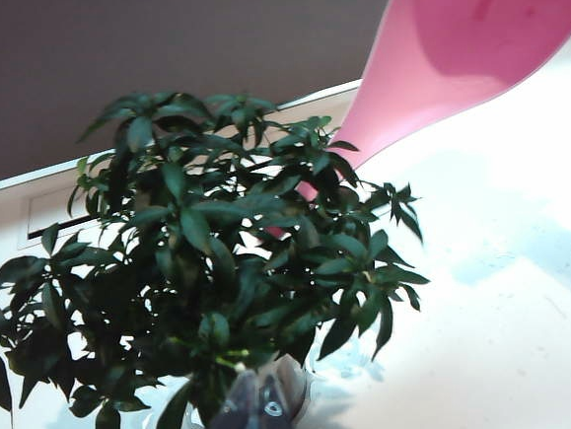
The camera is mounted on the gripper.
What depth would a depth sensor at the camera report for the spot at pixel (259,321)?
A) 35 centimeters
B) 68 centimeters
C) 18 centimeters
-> C) 18 centimeters
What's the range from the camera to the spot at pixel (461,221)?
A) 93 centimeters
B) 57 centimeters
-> B) 57 centimeters
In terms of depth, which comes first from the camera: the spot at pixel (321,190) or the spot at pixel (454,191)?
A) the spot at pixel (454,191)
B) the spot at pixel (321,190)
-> B) the spot at pixel (321,190)
